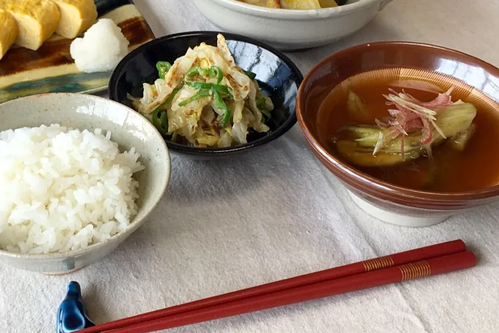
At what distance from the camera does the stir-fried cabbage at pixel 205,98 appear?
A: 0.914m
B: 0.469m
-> B: 0.469m
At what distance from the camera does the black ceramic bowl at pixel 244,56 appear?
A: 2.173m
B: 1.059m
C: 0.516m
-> C: 0.516m
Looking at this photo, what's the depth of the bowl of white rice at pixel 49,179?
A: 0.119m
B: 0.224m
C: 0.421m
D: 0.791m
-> C: 0.421m
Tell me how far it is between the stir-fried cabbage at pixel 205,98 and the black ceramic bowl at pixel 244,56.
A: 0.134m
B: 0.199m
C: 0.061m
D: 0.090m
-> C: 0.061m
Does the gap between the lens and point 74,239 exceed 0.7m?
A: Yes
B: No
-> B: No
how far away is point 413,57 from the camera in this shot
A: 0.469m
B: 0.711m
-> A: 0.469m
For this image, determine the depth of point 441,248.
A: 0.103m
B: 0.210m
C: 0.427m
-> C: 0.427m
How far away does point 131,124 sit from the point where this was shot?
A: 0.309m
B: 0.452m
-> B: 0.452m
